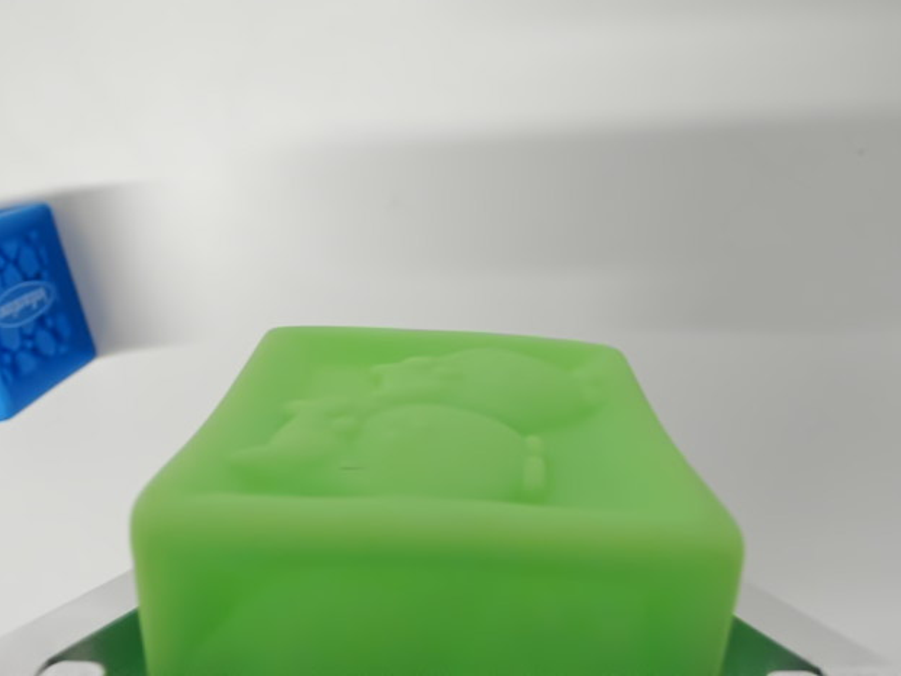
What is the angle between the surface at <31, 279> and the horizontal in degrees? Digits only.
87
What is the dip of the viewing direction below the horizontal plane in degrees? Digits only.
73
